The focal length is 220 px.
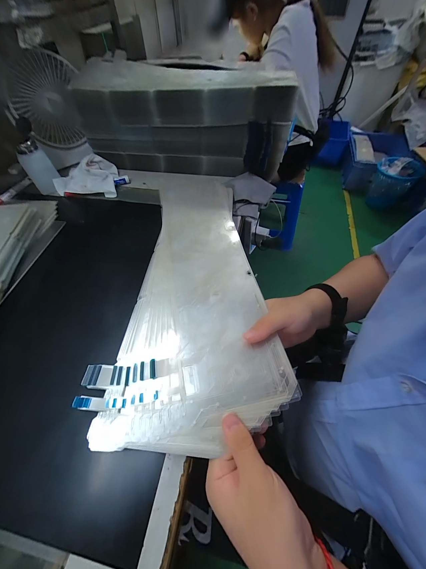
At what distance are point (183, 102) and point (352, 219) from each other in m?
1.90

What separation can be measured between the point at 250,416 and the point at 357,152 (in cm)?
272.4

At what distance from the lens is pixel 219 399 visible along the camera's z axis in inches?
8.72

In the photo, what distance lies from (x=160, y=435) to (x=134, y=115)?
542 millimetres

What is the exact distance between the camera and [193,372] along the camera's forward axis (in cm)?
23.7

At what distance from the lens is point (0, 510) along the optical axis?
8.10 inches

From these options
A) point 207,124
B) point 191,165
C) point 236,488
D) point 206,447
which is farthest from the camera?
point 191,165

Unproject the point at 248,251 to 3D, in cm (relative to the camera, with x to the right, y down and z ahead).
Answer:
(17.1, -15.8, 104.2)

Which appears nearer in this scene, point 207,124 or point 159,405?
point 159,405

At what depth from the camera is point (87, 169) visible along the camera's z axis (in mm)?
507

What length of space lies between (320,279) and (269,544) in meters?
2.30

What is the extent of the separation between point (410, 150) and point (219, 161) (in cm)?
229.4

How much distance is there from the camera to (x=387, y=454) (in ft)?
0.66

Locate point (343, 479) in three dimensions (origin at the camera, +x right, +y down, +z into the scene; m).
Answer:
(0.158, 0.237, 0.262)

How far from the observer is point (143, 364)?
247 mm

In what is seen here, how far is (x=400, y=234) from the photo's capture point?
322mm

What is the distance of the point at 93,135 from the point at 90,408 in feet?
1.78

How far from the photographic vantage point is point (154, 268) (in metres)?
0.34

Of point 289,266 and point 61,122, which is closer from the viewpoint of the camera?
point 61,122

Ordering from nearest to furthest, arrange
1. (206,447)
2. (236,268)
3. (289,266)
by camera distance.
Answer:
(206,447) → (236,268) → (289,266)

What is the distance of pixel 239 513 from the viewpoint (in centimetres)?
17.8

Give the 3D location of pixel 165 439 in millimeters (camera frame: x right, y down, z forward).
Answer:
(-45, 150, 209)
